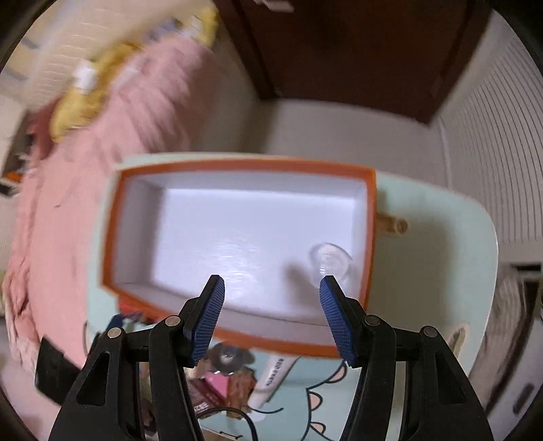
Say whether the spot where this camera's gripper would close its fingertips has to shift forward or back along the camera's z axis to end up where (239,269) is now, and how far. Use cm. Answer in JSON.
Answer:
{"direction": "forward", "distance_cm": 7.0}

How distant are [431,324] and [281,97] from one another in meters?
0.938

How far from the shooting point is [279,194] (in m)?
0.200

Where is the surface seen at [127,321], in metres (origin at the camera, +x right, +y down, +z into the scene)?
(-0.176, 0.116, 0.194)

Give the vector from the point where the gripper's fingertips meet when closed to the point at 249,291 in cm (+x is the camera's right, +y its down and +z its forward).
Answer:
(-2.1, 2.6, 6.5)

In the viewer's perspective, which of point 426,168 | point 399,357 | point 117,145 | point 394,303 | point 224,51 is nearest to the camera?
point 399,357

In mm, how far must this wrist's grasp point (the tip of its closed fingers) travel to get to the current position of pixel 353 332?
64

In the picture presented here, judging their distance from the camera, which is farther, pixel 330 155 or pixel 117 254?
pixel 330 155

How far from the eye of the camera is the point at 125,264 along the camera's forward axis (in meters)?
0.191

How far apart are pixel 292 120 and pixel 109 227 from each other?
0.830m

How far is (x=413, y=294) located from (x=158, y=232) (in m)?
0.287

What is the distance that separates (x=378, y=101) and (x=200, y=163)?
82.1cm

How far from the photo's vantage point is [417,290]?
16.0 cm

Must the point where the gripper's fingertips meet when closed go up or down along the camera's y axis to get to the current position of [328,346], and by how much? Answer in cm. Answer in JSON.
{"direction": "down", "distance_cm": 4.5}

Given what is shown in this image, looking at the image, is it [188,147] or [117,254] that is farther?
[188,147]

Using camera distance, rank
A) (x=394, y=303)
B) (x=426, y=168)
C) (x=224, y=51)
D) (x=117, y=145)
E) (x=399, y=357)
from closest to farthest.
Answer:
(x=399, y=357), (x=394, y=303), (x=117, y=145), (x=224, y=51), (x=426, y=168)

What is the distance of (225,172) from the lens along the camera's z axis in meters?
0.167

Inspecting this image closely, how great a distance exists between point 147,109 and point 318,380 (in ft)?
1.935

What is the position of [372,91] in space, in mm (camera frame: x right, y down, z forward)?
(387, -515, 598)

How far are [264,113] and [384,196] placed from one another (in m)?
0.832

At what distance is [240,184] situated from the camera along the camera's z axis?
0.191 metres

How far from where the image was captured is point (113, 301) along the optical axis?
0.762 ft

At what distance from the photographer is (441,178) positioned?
62.4cm

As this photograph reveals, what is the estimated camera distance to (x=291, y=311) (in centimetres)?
18.1

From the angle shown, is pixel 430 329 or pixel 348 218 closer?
pixel 430 329

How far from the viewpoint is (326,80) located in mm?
626

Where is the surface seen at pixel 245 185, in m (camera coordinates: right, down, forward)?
(-0.023, -0.039, 0.194)
